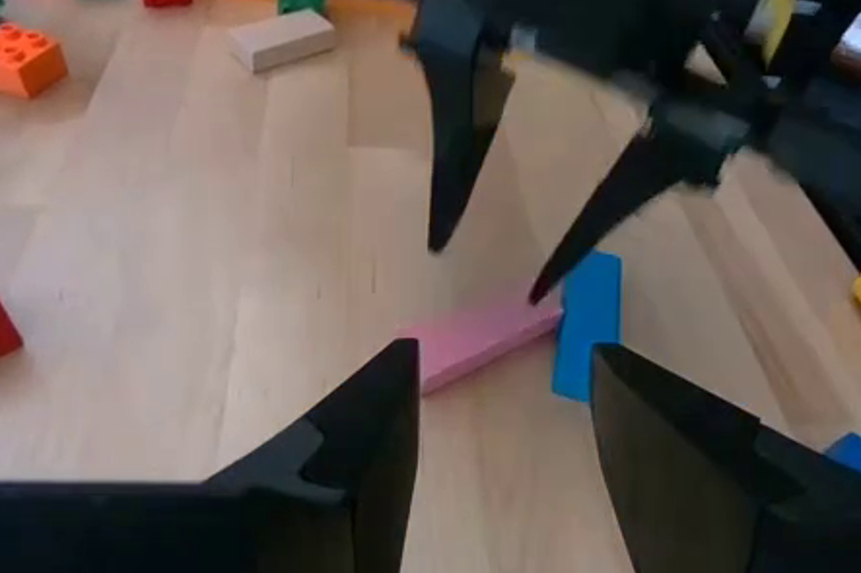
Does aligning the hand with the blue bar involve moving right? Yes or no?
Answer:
yes
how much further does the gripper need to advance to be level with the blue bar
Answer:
15.0 centimetres
